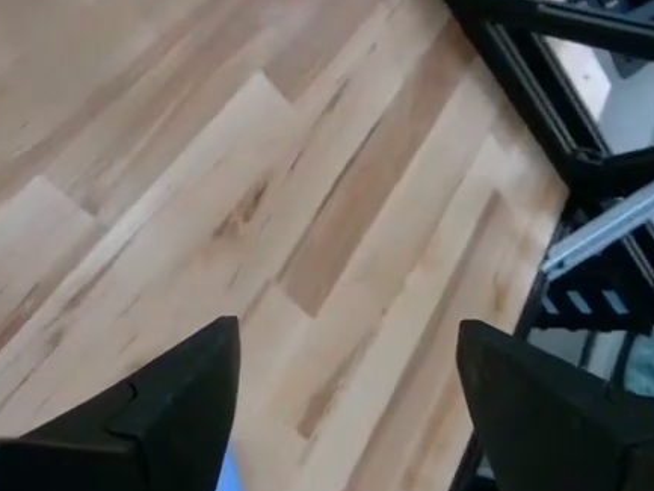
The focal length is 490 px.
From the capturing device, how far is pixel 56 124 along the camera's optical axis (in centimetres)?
24.2

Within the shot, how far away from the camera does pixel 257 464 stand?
0.943 feet

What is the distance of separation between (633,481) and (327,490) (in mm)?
292

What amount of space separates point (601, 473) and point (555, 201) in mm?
505

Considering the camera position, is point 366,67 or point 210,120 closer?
point 210,120

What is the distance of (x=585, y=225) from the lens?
18.99 inches

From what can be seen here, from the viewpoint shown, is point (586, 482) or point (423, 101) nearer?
point (586, 482)

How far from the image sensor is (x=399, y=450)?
1.166 feet

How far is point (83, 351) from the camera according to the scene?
0.781ft

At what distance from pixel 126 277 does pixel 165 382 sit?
202mm

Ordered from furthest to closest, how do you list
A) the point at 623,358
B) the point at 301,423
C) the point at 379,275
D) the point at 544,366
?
the point at 623,358
the point at 379,275
the point at 301,423
the point at 544,366

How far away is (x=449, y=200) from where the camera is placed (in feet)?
1.372

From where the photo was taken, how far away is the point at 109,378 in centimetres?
24.4

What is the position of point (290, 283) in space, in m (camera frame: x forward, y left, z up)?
(0.316, 0.024, -0.025)

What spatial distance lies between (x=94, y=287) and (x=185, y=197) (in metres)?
0.071

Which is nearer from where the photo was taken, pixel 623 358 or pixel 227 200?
pixel 227 200

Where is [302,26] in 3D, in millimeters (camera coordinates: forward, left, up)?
(345, 17, 153)

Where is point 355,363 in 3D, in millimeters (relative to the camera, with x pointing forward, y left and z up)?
(340, -19, -82)

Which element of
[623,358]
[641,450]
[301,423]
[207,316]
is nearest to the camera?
[641,450]

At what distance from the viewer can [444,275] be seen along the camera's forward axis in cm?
40.5

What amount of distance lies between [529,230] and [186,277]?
13.72 inches

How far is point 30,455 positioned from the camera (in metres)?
0.035
